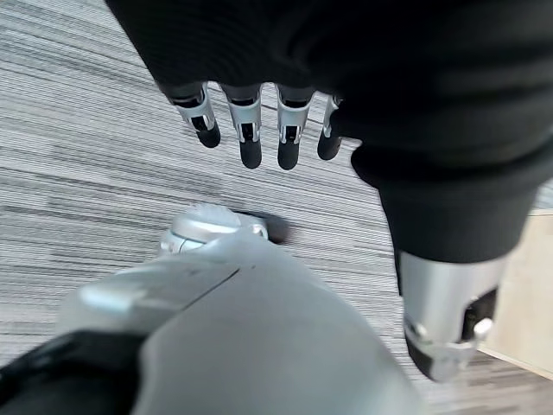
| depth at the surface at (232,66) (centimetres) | 7.0 |
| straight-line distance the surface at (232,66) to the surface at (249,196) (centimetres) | 51.1 |
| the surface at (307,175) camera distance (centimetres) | 61.6 |
